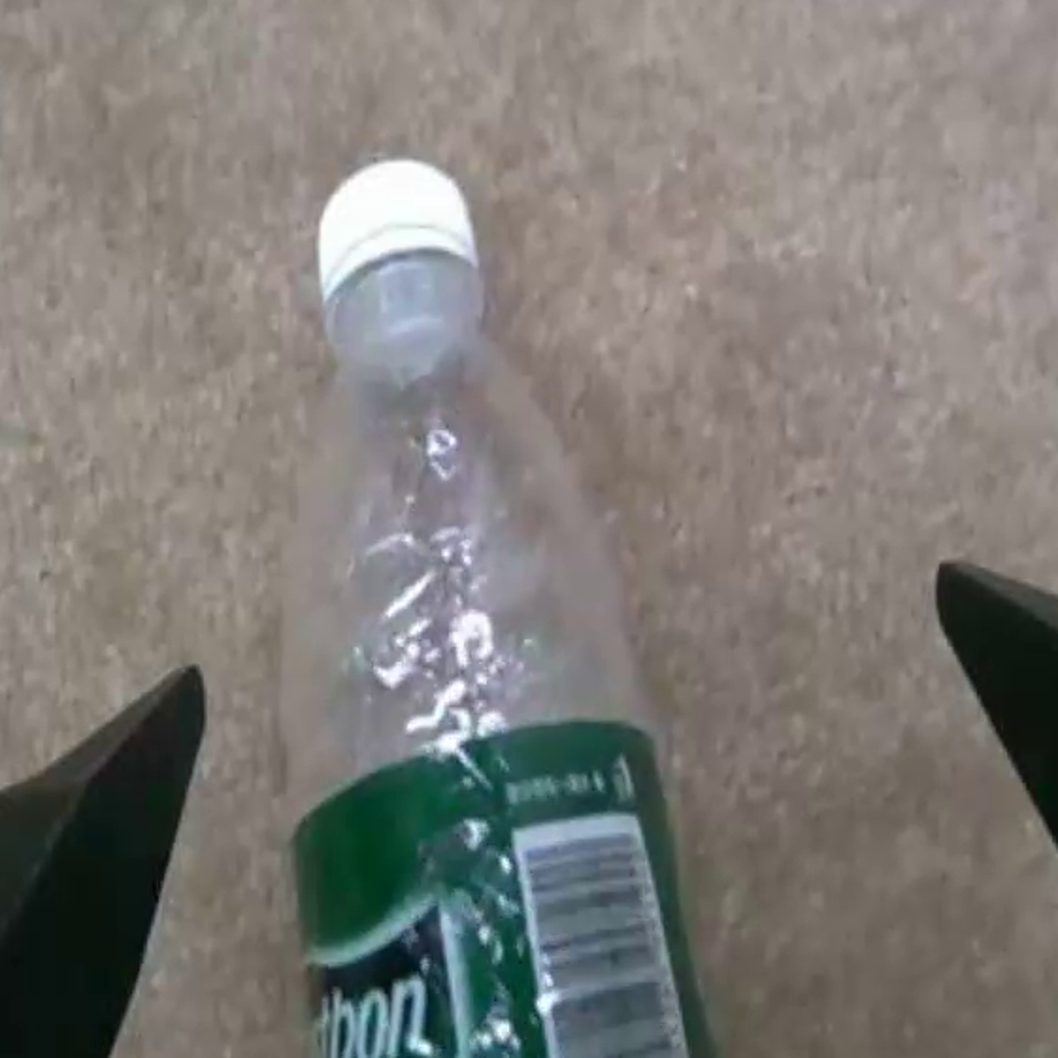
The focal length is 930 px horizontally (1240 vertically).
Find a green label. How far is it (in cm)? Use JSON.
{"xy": [500, 964], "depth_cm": 11.0}
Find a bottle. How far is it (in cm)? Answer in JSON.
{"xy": [506, 1026], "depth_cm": 10.7}
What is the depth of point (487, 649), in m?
0.14
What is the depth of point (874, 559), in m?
0.18
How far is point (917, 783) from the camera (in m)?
0.17
